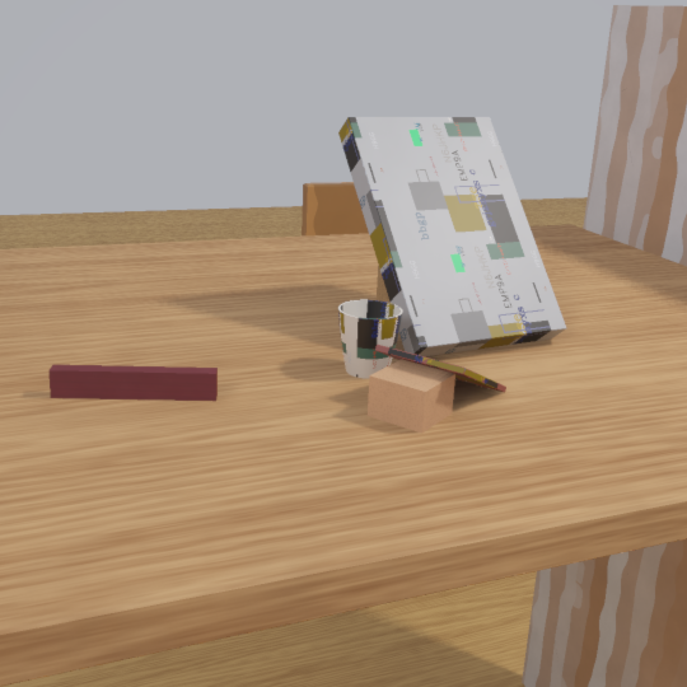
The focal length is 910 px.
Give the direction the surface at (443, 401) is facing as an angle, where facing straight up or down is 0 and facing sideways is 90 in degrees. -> 90°
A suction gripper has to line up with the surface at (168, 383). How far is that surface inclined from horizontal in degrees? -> 90°
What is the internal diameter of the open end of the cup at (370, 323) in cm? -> 4.6 cm
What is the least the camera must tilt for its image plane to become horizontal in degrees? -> 70°
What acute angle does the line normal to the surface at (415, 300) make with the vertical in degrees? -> 49°
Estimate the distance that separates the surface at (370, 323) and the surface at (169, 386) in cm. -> 15.0 cm
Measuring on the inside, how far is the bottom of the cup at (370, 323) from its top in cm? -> 4.7 cm
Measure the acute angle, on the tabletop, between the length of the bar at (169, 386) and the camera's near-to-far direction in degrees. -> 86°
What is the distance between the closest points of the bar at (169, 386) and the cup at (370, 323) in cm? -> 10.0 cm
